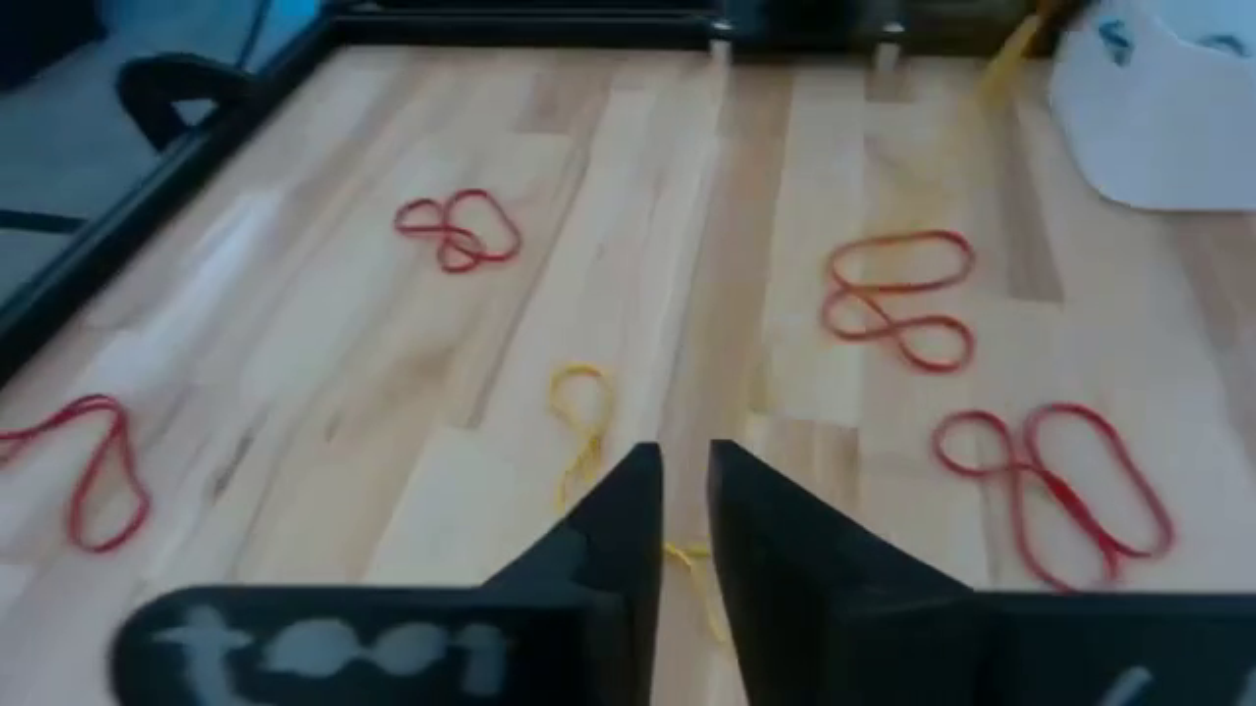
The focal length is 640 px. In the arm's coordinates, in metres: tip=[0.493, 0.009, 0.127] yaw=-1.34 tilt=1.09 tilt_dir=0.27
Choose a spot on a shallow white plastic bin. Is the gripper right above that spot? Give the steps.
Shallow white plastic bin: pixel (1152, 79)
Going straight down, the gripper lands at: (694, 683)
Error right in the image ≈ 0.214 m
Error up in the image ≈ 0.217 m
Image right, in the arm's axes = (cos(yaw), sin(yaw)) = (cos(-1.34), sin(-1.34)) = (0.229, -0.973)
Image up, in the arm's axes = (-sin(yaw), cos(yaw)) = (0.973, 0.229)
Move = error right × image right + error up × image up = 0.214 × (0.229, -0.973) + 0.217 × (0.973, 0.229) = (0.260, -0.159) m
Goal = tip + move = (0.493, 0.009) + (0.260, -0.159) = (0.753, -0.150) m
Length of the move = √(0.260² + (-0.159)²) = 0.305 m
Lined up (within 0.02 m)? 0.305 ≥ 0.02, so no
